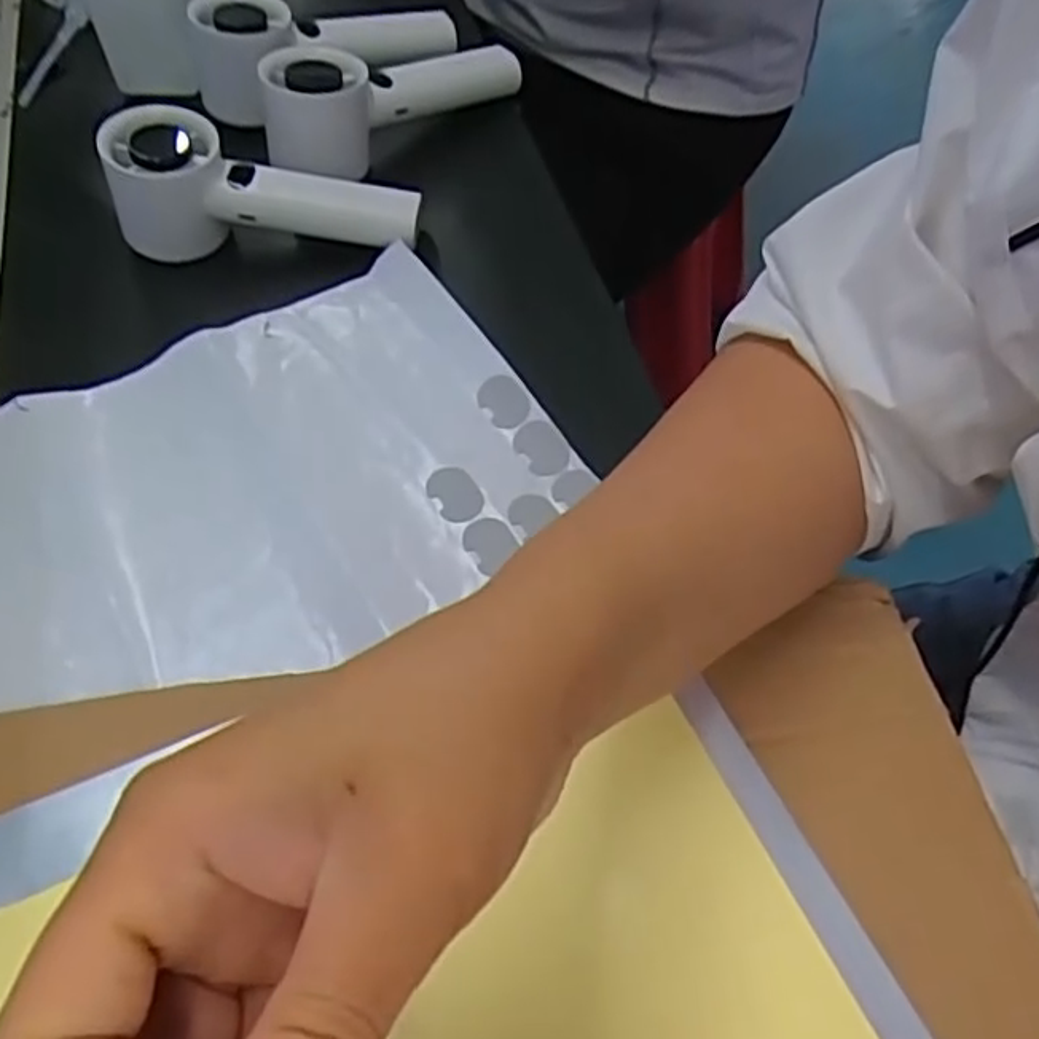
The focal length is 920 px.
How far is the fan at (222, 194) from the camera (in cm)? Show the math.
Edge pixels: (117, 221), (421, 196)
Actual size ≈ 15.6 cm
Apparent size = √((421 − 117)² + (221 − 196)²) = 305 px
Depth = focal length × actual size / apparent size = 920 × 15.6 / 305 = 47.1 cm
